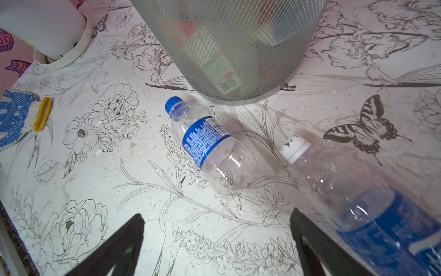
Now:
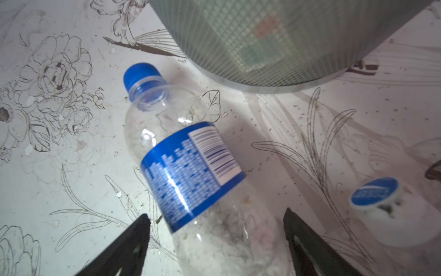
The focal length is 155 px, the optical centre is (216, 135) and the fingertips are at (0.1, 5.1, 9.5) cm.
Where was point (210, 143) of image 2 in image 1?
[214, 123]
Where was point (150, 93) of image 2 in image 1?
[179, 109]
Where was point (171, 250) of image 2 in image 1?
[190, 197]
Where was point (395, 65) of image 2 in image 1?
[304, 85]
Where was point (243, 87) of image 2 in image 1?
[226, 102]
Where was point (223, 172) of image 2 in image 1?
[222, 132]
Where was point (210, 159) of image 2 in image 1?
[216, 128]
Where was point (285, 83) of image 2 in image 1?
[246, 98]
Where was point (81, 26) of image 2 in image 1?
[131, 78]
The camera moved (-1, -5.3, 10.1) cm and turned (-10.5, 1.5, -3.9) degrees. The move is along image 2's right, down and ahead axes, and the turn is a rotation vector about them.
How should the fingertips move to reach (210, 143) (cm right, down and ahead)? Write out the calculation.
Same point in image 1: (214, 123)
Lens distortion: small
Without the rotation = (214, 123) rotated by (10.5, -1.5, 3.9) degrees = (212, 93)
Shift in y = 93 - 143 = -50 px
Pixels from centre = 93 - 135 = -42 px
Depth = (focal length * move down - pixels from centre * move ahead) / shift = (155 * (-5.3) - (-42) * 10.1) / (-50) = (-821.5 - (-424.2)) / (-50) = -397.3 / (-50) = 7.9 cm
Right of the camera = (x - centre x) * depth / focal length = (210 - 216) * 7.9 / 155 = -0.3 cm
Down from the camera = (y - centre y) * depth / focal length = (143 - 135) * 7.9 / 155 = 0.4 cm
Offset = (right, down, depth) - fingertips = (-0.3, 0.4, 7.9) - (0.1, 5.1, 9.5) = (-0.4, -4.7, -1.6) cm
Is that point where the fingertips would close? no
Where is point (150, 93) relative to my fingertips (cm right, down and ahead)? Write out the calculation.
Same point in image 1: (179, 109)
Lens distortion: small
Without the rotation = (179, 109) rotated by (10.5, -1.5, 3.9) degrees = (176, 75)
Shift in x = 176 - 150 = 26 px
Pixels from centre = 176 - 216 = -40 px
Depth = (focal length * move right - pixels from centre * move ahead) / shift = (155 * (-1) - (-40) * 10.1) / 26 = (-155 - (-404)) / 26 = 249 / 26 = 9.6 cm
Right of the camera ≈ -4.1 cm
Down from the camera ≈ -2.4 cm
Offset = (right, down, depth) - fingertips = (-4.1, -2.4, 9.6) - (0.1, 5.1, 9.5) = (-4.2, -7.5, 0.1) cm
Is that point where the fingertips would close? no
